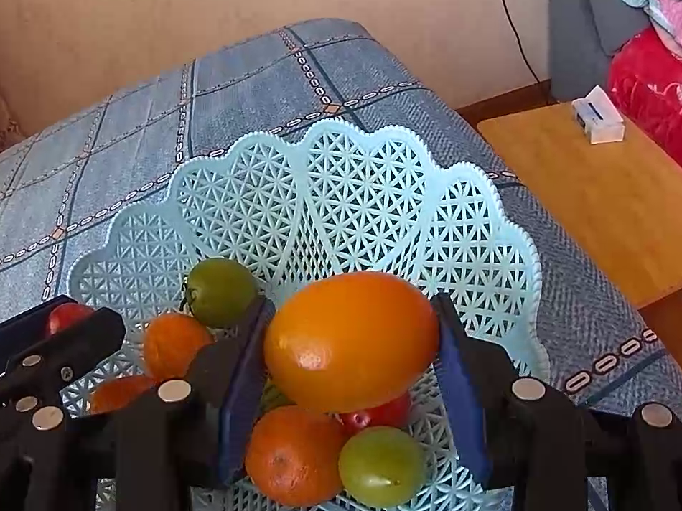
To crop the green fruit at (x=381, y=462) out of the photo while keeping the large orange fruit at (x=349, y=342), which edge should you trim from: bottom or top?
bottom
Were the photo reflected across its horizontal midline, where would the small white box at (x=600, y=119) end up, right or left?
right
If the frame stays fixed, which way must the picture move to put the small white box at (x=600, y=119) in the centre, left or right?
left
